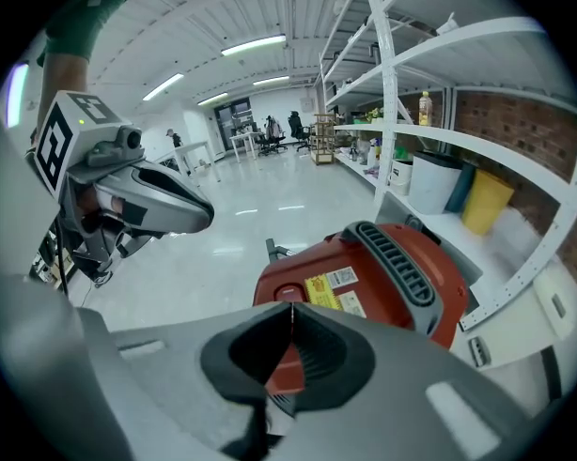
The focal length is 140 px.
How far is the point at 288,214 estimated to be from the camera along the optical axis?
3.661ft

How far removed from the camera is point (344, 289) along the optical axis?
13.2 cm

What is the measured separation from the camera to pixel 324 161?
2.17m

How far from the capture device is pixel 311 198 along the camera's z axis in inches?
50.19

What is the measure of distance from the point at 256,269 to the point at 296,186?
3.698ft

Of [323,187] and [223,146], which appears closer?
[323,187]

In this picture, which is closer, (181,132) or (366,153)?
(366,153)

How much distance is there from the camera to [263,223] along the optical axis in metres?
1.06

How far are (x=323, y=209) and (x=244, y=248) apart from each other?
0.66 m

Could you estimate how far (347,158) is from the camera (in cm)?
166.2

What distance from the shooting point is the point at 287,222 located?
1036 millimetres

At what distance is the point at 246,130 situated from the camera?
3713mm

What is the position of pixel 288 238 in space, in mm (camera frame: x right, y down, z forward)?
(3, 48, 893)

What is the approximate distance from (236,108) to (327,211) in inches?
260.40

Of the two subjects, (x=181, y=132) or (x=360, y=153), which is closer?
(x=360, y=153)

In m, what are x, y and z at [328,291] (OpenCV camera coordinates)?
(0.041, 0.063, 0.136)

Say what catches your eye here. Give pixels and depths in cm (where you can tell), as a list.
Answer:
- vacuum cleaner [386, 269]
- red oval switch [288, 294]: 14.4 cm

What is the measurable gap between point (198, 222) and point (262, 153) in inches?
194.61
